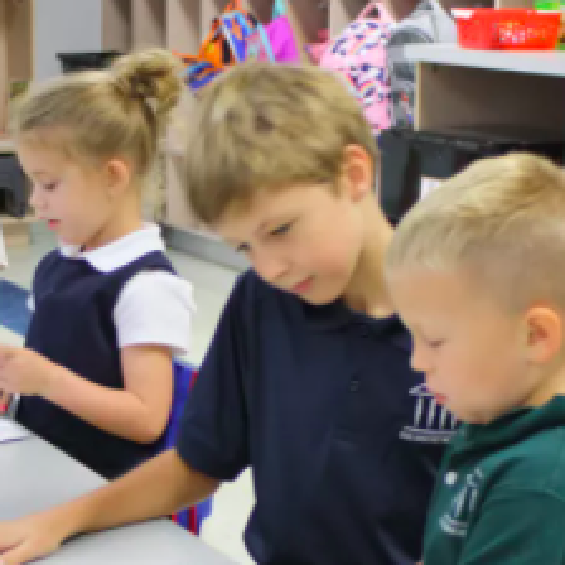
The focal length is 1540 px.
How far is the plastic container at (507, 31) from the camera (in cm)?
409.8
